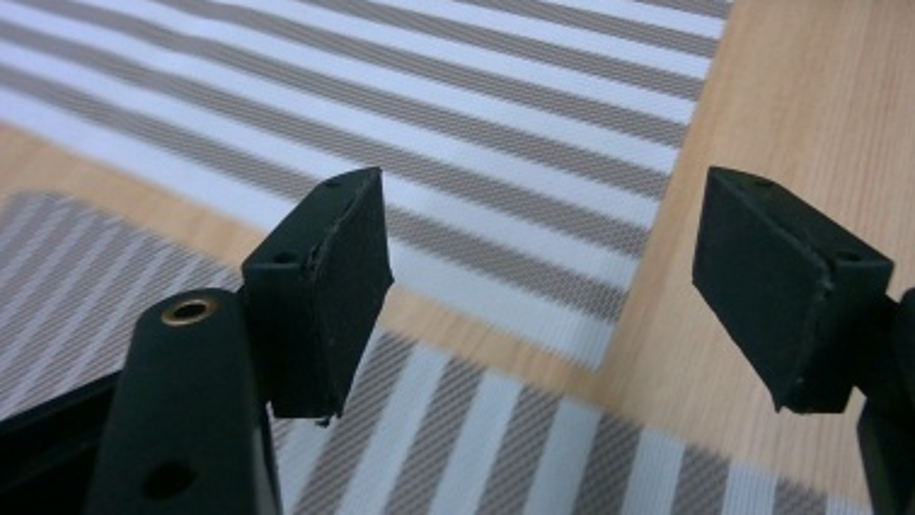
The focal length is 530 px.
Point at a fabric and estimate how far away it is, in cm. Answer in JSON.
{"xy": [250, 64], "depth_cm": 22.6}
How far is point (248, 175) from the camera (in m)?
0.20
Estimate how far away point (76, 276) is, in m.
0.18
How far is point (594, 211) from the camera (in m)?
0.17
